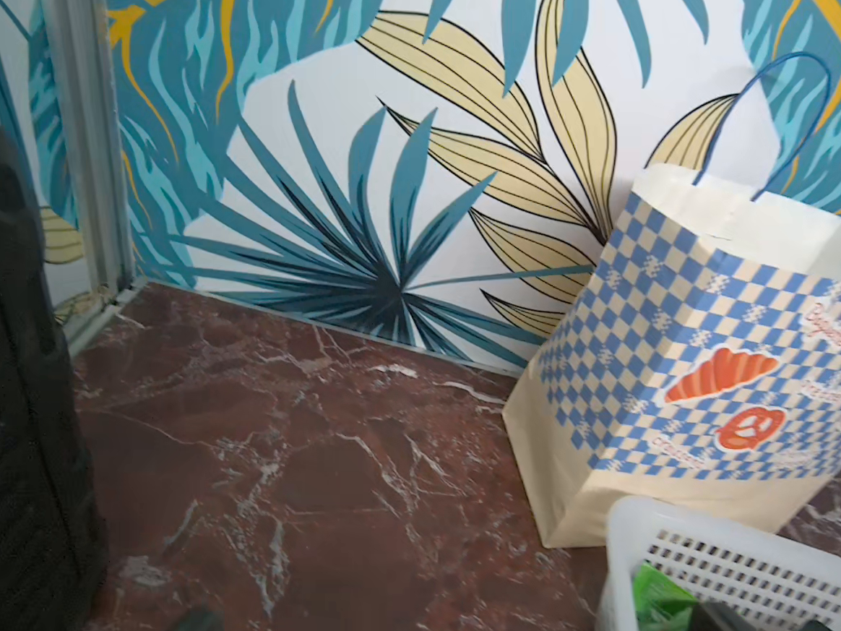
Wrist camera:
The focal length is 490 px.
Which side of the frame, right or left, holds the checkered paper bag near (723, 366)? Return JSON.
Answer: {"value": "right"}
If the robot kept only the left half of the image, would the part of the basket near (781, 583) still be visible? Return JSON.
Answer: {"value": "no"}
